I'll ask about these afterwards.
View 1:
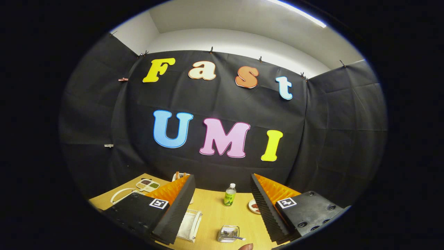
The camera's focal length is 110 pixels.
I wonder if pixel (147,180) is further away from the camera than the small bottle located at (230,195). Yes
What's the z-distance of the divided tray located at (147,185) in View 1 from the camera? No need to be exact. About 55 centimeters
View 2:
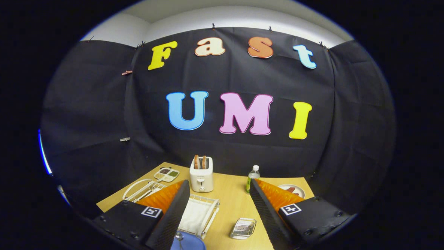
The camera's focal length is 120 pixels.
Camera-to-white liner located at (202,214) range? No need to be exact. About 39 centimeters
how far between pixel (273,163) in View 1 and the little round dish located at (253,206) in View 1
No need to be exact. About 45 centimeters
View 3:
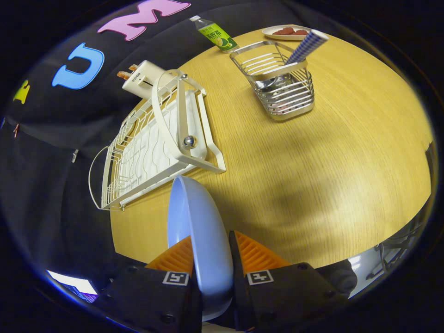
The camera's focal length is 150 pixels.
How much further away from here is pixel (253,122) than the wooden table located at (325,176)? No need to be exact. About 8 centimeters
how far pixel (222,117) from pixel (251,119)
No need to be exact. About 6 centimeters
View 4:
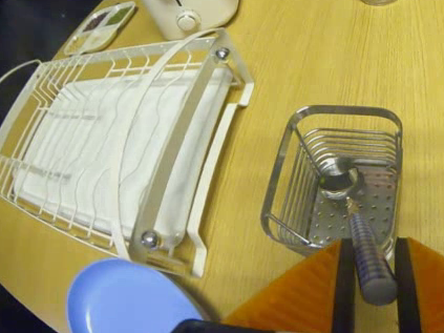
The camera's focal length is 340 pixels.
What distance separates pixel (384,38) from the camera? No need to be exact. About 33 centimeters
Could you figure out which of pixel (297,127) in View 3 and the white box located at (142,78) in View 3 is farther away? The white box located at (142,78) in View 3
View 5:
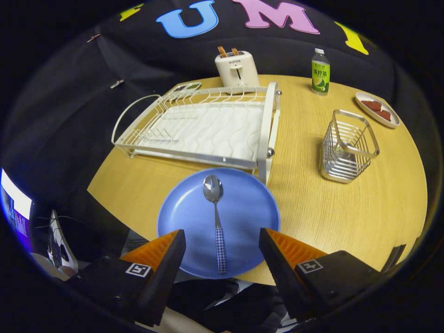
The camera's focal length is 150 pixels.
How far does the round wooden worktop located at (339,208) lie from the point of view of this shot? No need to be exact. About 17 centimeters
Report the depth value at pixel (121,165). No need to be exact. About 39 centimeters
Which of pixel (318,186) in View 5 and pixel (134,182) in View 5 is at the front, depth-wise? Pixel (318,186) in View 5
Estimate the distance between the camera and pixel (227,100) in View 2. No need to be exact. About 77 centimeters
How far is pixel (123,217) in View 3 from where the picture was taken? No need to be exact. About 38 centimeters
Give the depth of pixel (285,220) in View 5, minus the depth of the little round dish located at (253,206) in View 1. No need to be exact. -34 centimeters
